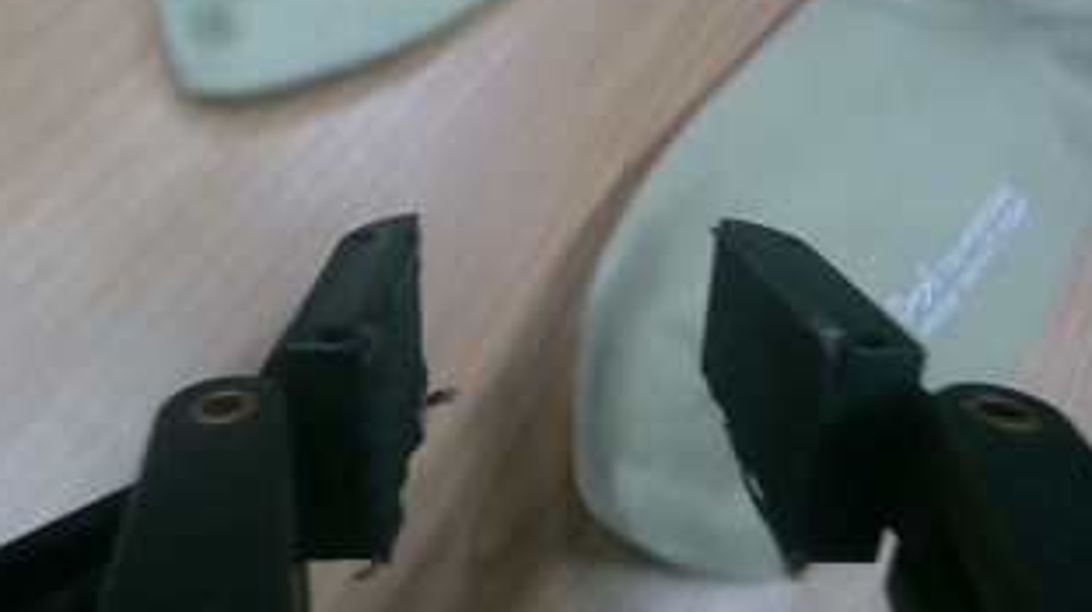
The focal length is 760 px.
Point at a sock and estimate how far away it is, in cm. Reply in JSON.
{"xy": [995, 71], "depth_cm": 16.9}
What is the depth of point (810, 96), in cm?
16.1
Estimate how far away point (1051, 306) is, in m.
0.149
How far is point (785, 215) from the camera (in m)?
0.148
